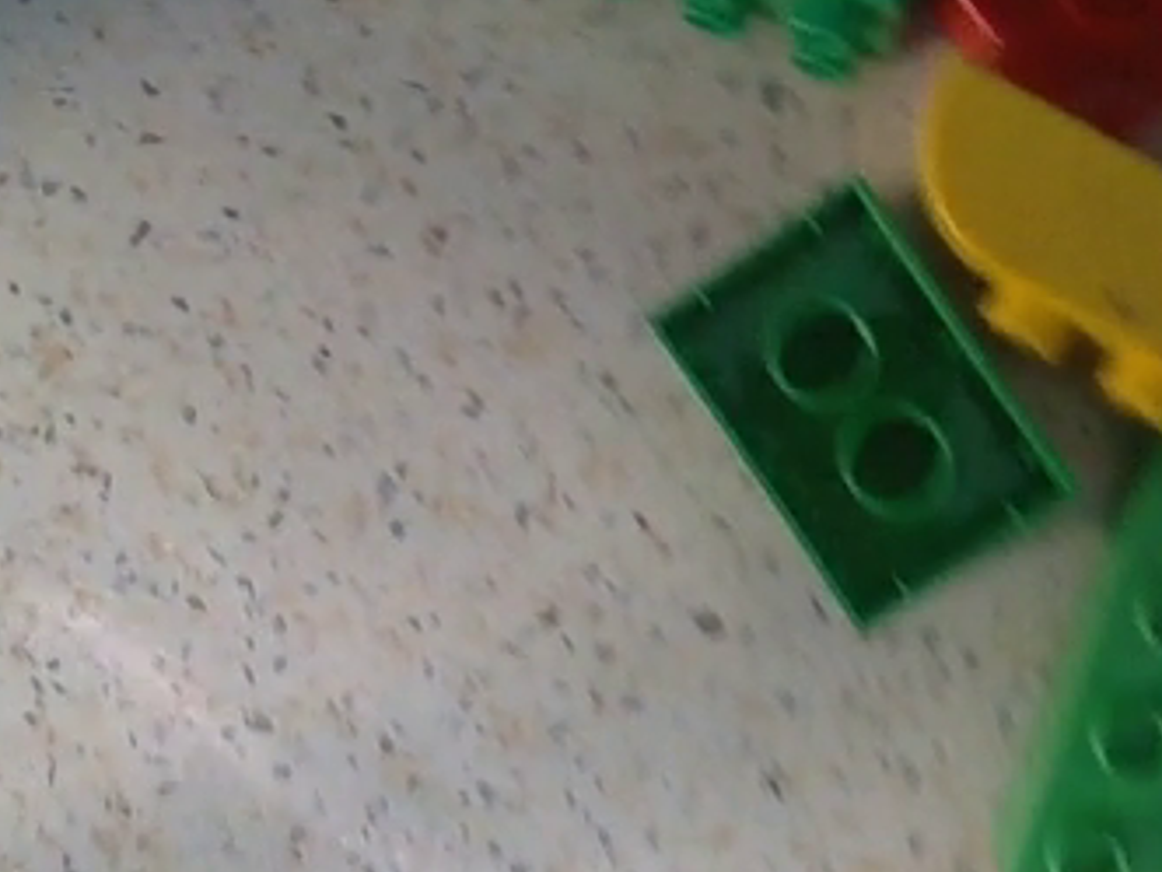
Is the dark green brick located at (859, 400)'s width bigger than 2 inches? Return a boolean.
false

